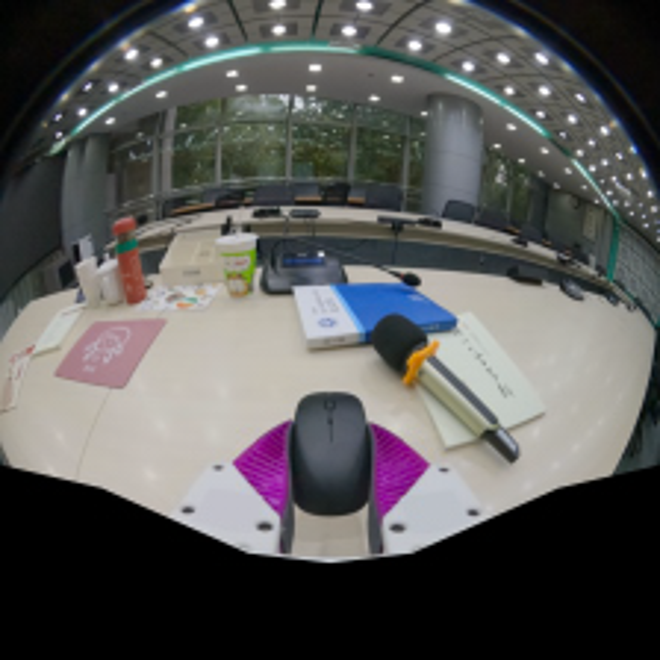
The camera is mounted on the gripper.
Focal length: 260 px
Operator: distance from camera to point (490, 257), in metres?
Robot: approximately 2.521 metres
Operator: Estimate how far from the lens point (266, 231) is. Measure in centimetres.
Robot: approximately 159.9 centimetres
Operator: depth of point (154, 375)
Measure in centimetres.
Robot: approximately 32.9 centimetres
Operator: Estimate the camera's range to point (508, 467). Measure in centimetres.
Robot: approximately 22.2 centimetres
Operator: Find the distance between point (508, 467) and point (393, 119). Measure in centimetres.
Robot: approximately 626.2 centimetres
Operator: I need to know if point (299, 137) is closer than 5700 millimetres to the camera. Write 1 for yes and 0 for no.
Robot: 1
